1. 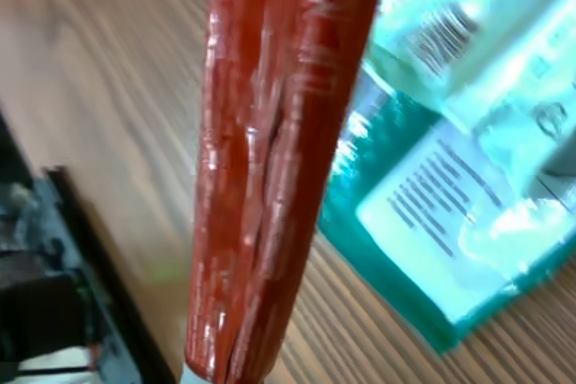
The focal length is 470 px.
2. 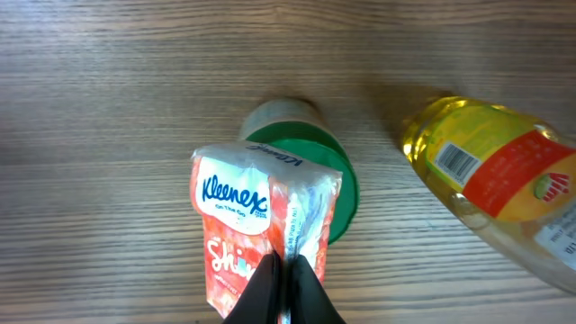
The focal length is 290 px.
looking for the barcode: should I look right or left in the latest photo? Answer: right
